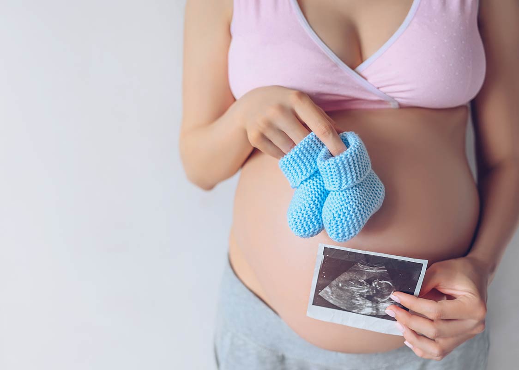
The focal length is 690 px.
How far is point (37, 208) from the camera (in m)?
0.884
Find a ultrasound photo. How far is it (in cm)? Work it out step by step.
Location: (360, 286)
Edges: (310, 292), (422, 280)
Size in pixels = √((422 − 310)² + (292 − 280)²) = 113 px
True size ≈ 10.3 cm
Distance from the camera = focal length × true size / size in pixels = 690 × 10.3 / 113 = 62.9 cm
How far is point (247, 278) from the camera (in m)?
0.776
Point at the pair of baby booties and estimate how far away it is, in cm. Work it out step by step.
Location: (330, 188)
Edges: (312, 132), (343, 241)
Size in pixels = √((343 − 312)² + (241 − 132)²) = 113 px
True size ≈ 9.9 cm
Distance from the camera = focal length × true size / size in pixels = 690 × 9.9 / 113 = 60.5 cm
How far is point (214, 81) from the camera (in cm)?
72.7
